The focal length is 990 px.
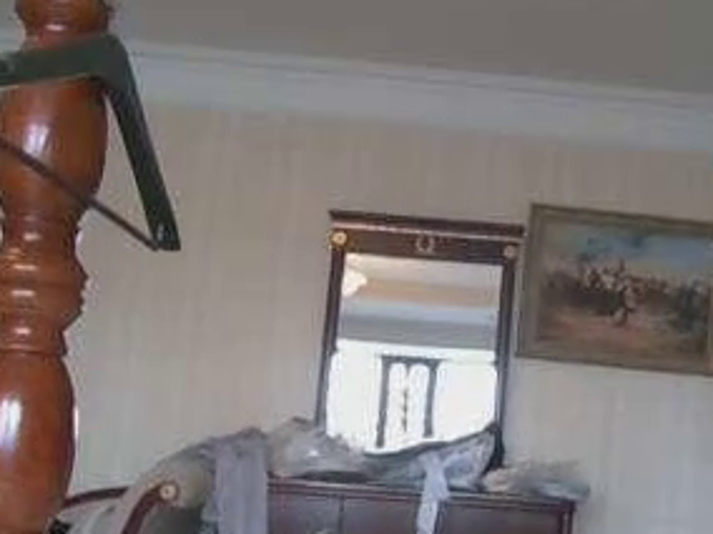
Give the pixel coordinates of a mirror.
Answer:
[420,367]

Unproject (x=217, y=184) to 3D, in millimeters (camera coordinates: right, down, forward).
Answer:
(-528, -320, 4032)

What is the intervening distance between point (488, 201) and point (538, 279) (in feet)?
1.214

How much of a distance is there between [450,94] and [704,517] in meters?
1.952

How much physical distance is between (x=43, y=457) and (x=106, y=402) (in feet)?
10.575

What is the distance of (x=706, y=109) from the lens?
3.925m

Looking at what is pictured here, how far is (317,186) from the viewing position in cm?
399.5

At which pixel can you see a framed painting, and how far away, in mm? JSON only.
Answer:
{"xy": [626, 289], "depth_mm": 3805}

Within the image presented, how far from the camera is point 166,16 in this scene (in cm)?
383.0

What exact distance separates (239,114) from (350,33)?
59.8cm

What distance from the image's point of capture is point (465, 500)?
3228 millimetres

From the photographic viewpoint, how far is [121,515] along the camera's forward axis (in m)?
3.068

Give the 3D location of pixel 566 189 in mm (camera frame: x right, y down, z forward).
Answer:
(840, -312, 3910)

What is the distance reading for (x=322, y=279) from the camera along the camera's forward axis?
391.9cm

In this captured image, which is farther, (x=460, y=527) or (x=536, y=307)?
(x=536, y=307)

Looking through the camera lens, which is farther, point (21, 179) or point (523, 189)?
point (523, 189)

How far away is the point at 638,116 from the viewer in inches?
155.27

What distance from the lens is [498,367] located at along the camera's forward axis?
147.84 inches

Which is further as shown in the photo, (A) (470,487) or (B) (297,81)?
(B) (297,81)
